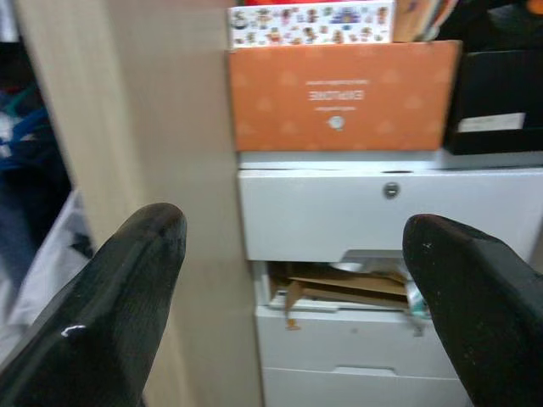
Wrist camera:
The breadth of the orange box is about 12.5 cm.
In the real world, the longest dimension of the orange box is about 26.4 cm.
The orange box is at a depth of 41.7 cm.
